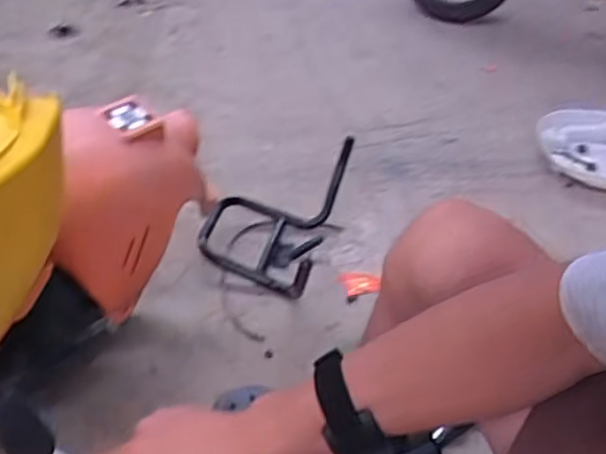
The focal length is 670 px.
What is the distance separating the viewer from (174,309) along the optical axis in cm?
103.8

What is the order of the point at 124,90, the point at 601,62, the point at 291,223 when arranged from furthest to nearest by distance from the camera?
the point at 601,62 > the point at 124,90 > the point at 291,223

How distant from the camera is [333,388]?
1.486ft

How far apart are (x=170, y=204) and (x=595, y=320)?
1.638ft

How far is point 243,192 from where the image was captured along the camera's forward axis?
1.276 metres

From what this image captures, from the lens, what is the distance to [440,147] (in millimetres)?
1476

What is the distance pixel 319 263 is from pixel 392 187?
296mm

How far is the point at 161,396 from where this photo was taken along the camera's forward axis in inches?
36.53

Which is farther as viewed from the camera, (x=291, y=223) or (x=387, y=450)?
(x=291, y=223)

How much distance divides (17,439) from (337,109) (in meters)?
1.254

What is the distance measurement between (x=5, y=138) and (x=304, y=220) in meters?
0.850

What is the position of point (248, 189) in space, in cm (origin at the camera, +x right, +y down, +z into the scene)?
(-10.4, -7.2, 128.5)

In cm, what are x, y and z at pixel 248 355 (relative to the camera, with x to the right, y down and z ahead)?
(-8.0, 18.9, 98.6)

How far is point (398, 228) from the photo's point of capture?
1.259 metres

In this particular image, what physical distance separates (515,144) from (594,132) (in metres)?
0.177

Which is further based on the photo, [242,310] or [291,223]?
[291,223]

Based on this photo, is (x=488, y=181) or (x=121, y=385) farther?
(x=488, y=181)

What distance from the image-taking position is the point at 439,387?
41.5 cm

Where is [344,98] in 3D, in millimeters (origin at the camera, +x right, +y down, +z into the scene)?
(98, -308, 1623)

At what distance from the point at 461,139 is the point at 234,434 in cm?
118.8

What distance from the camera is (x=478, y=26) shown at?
1999 mm

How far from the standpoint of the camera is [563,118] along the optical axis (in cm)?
152.6

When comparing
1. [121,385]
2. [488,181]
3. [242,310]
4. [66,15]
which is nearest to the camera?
[121,385]
